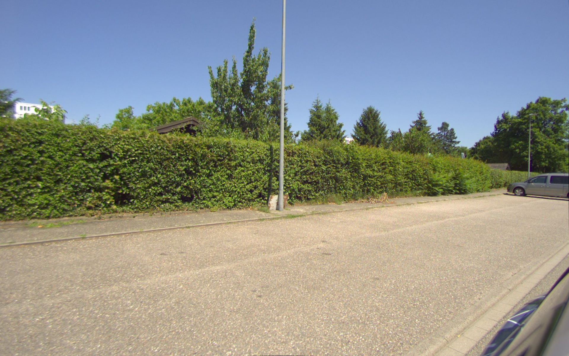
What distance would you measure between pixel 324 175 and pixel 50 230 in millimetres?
8706

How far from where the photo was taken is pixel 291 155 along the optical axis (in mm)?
11204

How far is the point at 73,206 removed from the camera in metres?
6.83

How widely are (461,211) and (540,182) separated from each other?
15.3m

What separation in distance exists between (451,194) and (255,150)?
15251mm

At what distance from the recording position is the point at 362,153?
13751mm

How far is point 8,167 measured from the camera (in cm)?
599

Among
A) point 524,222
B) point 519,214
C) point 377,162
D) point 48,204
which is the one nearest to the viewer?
point 48,204

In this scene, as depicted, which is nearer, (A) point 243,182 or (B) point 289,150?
(A) point 243,182

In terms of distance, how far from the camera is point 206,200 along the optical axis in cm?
882

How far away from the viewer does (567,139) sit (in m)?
48.2

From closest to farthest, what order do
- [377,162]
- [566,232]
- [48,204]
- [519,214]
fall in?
1. [48,204]
2. [566,232]
3. [519,214]
4. [377,162]

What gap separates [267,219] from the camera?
807cm

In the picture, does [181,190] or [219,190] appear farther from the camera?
[219,190]

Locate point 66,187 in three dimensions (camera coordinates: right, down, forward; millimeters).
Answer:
(-4884, 279, 6701)

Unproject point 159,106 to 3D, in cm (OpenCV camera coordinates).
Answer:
(-785, -426, 1912)

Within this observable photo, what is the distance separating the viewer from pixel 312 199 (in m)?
11.5

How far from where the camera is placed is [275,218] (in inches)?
326

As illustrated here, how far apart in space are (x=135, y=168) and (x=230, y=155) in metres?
2.66

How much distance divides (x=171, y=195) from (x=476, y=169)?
76.5 ft

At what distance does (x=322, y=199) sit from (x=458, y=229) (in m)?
4.96

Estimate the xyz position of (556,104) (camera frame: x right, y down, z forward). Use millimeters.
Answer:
(46400, -11259, 49390)

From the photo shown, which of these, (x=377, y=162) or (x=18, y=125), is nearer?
(x=18, y=125)
